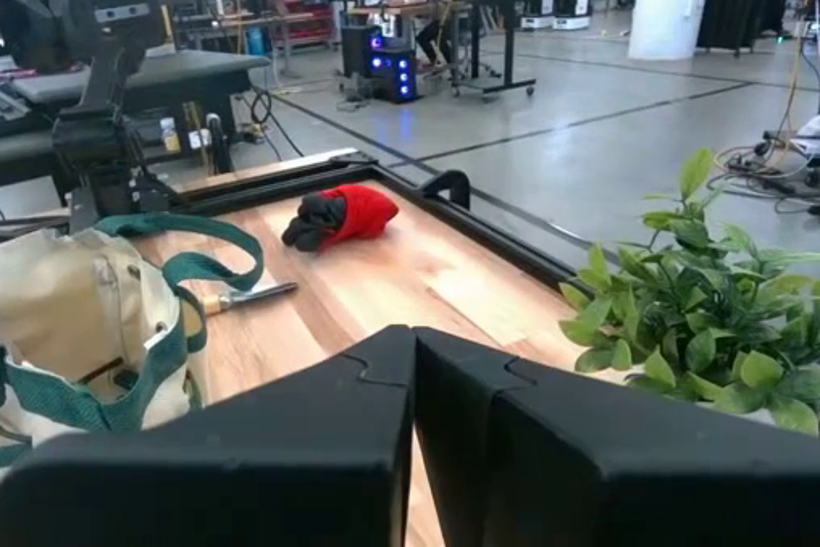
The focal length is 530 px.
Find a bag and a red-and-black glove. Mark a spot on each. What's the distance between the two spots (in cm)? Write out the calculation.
Bag: pixel (65, 331), depth ≈ 36.2 cm
Red-and-black glove: pixel (346, 213), depth ≈ 60.7 cm
Difference across the image ≈ 21.3 cm
Depth difference = 60.7 - 36.2 = 24.5 cm
Distance = √(difference across the image² + depth difference²) = √(21.3² + 24.5²) = 32.5 cm
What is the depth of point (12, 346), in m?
0.34
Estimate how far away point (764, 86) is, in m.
4.37
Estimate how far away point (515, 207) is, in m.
2.72
